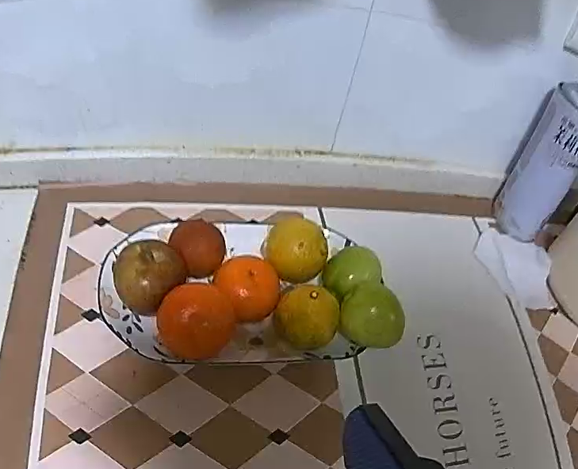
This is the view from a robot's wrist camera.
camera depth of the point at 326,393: 41.8 cm
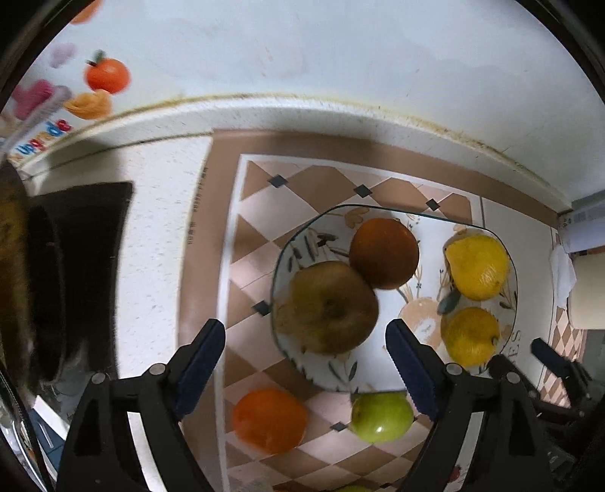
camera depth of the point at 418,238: 19.8 cm
